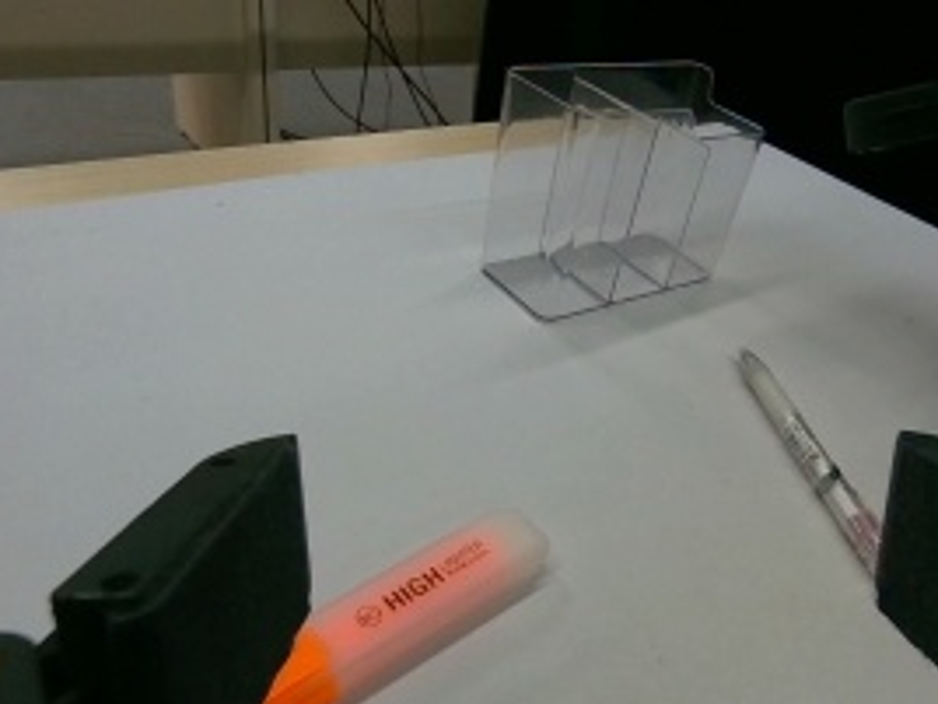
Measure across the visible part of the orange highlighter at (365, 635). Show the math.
Physical size: about 2.8 cm
Edge pixels: (341, 597), (394, 679)
Apparent size = sqrt((394 - 341)^2 + (679 - 597)^2) = 98 px
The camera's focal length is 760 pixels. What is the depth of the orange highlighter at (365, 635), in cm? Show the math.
Depth = focal length * physical size / apparent size = 760 * 2.8 / 98 = 21.7 cm
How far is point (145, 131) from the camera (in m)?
2.085
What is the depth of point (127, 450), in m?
0.263
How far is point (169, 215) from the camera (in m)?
0.393
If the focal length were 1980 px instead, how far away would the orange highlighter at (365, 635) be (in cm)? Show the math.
Depth = focal length * physical size / apparent size = 1980 * 2.8 / 98 = 56.6 cm
